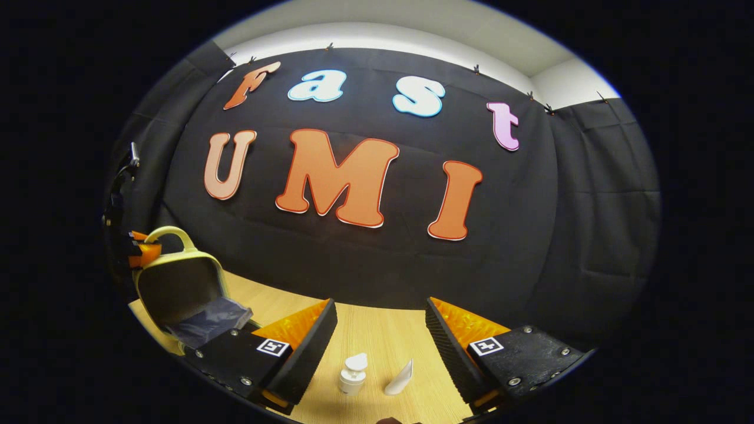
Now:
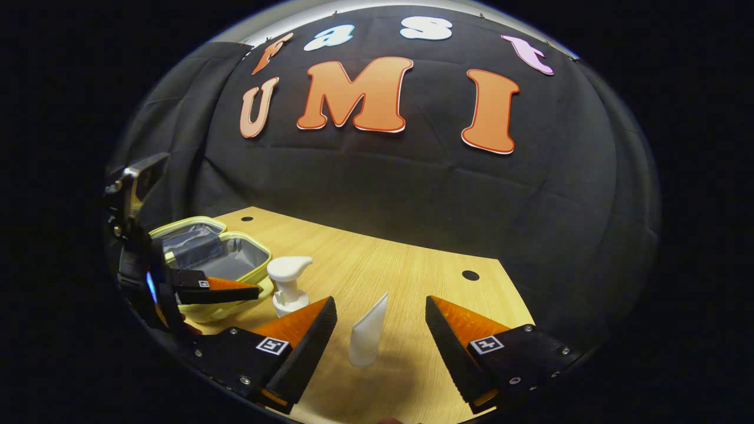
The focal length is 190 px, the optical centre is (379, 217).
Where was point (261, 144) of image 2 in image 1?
[232, 211]
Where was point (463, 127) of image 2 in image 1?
[430, 221]
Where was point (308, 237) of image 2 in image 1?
[292, 312]
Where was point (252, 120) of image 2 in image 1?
[221, 178]
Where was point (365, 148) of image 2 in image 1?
[344, 238]
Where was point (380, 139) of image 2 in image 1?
[360, 231]
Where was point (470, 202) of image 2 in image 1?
[429, 277]
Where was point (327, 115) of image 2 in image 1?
[310, 200]
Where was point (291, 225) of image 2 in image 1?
[269, 298]
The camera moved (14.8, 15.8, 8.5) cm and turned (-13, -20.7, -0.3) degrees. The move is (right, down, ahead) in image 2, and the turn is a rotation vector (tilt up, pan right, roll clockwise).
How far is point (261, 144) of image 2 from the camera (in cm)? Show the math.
Same point in image 1: (232, 211)
Lens distortion: too large to triangulate
Depth by eye ≈ 58.0 cm
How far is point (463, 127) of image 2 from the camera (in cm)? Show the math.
Same point in image 1: (430, 221)
Lens distortion: too large to triangulate
Depth by eye ≈ 41.1 cm
